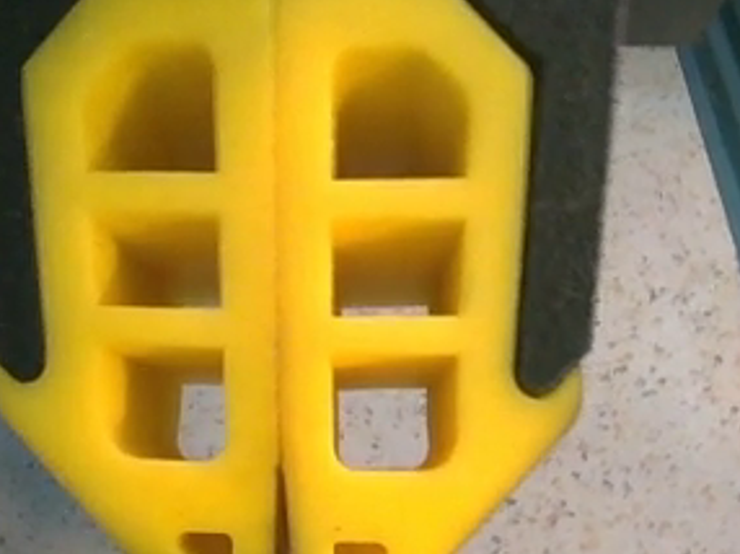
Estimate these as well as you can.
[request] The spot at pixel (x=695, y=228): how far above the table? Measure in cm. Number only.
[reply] 0.0
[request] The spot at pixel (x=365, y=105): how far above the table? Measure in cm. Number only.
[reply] 19.2
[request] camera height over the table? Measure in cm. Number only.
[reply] 23.8
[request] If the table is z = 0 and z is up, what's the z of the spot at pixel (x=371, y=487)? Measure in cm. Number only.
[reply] 16.9
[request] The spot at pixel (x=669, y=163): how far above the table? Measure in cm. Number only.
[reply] 0.0
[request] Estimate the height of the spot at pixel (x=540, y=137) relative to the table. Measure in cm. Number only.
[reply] 19.2
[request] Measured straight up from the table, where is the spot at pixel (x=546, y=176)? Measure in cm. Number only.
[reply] 19.0
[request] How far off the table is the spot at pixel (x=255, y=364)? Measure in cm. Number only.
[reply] 17.9
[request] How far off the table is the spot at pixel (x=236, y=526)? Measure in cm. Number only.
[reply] 16.7
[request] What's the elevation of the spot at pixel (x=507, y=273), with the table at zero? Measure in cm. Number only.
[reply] 18.4
